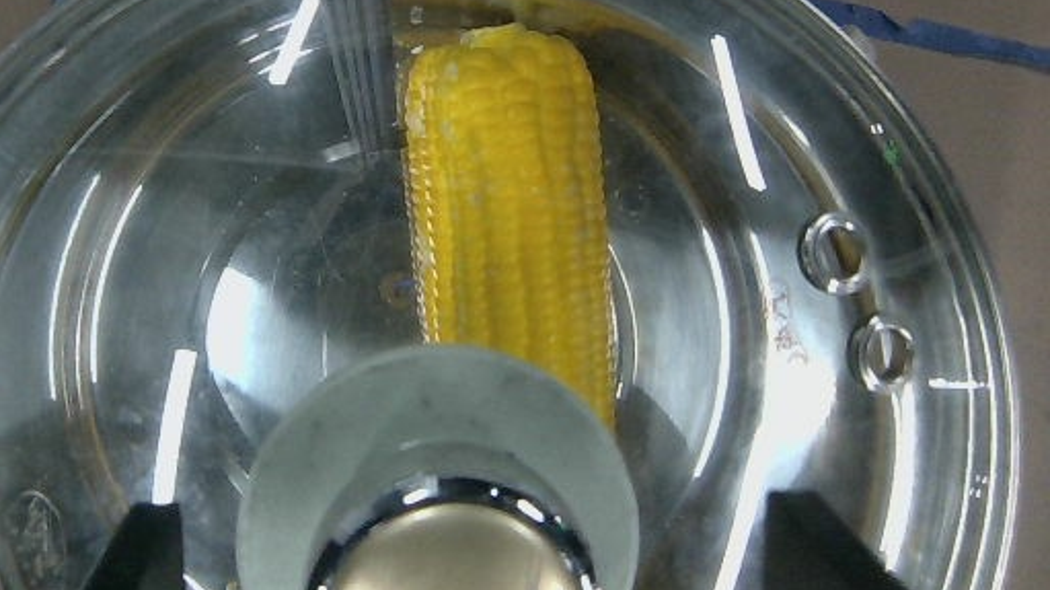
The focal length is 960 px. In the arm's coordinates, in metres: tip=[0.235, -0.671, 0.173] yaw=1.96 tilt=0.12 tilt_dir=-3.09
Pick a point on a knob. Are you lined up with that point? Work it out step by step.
Knob: at (446, 498)
Spot straight below the gripper: (466, 514)
Gap right in the picture ~ -0.005 m
Gap up in the picture ~ 0.011 m
Picture right, in the arm's axes = (cos(yaw), sin(yaw)) = (cos(1.96), sin(1.96)) = (-0.379, 0.925)
Picture up, in the arm's axes = (-sin(yaw), cos(yaw)) = (-0.925, -0.379)
Move = gap right * picture right + gap up * picture up = -0.005 * (-0.379, 0.925) + 0.011 * (-0.925, -0.379) = (-0.008, -0.009) m
Goal = tip + move = (0.235, -0.671) + (-0.008, -0.009) = (0.227, -0.680) m
Length of the move = sqrt((-0.008)**2 + (-0.009)**2) = 0.012 m
Lined up (within 0.02 m)? 0.012 < 0.02, so yes
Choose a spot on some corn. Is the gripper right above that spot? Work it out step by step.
Corn: at (506, 212)
Spot straight below the gripper: (466, 514)
Gap right in the picture ~ 0.018 m
Gap up in the picture ~ 0.047 m
Picture right, in the arm's axes = (cos(yaw), sin(yaw)) = (cos(1.96), sin(1.96)) = (-0.379, 0.925)
Picture up, in the arm's axes = (-sin(yaw), cos(yaw)) = (-0.925, -0.379)
Move = gap right * picture right + gap up * picture up = 0.018 * (-0.379, 0.925) + 0.047 * (-0.925, -0.379) = (-0.050, -0.001) m
Goal = tip + move = (0.235, -0.671) + (-0.050, -0.001) = (0.185, -0.672) m
Length of the move = sqrt((-0.050)**2 + (-0.001)**2) = 0.050 m
Lined up (within 0.02 m)? 0.050 >= 0.02, so no
